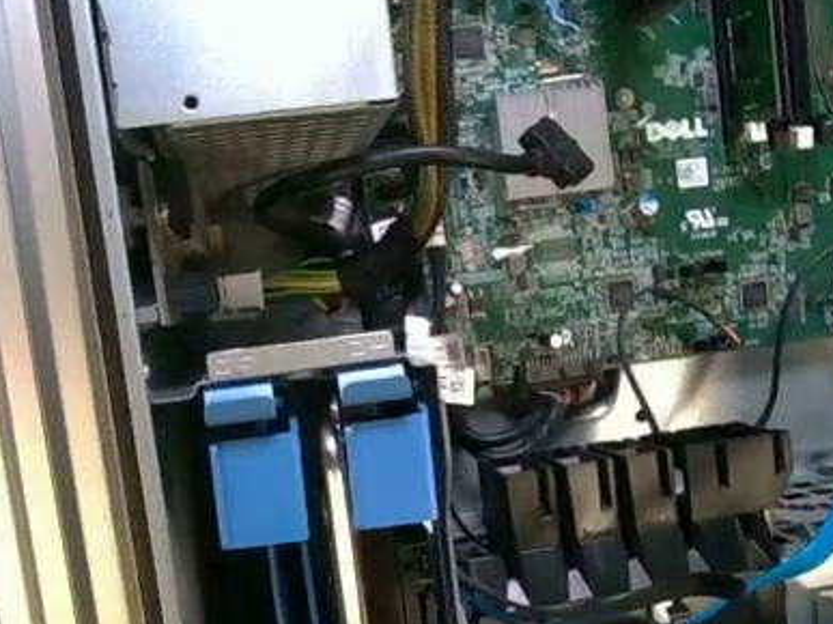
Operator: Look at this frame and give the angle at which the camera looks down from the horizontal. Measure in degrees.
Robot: 80 deg
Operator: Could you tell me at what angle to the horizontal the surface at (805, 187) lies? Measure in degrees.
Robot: 1 deg
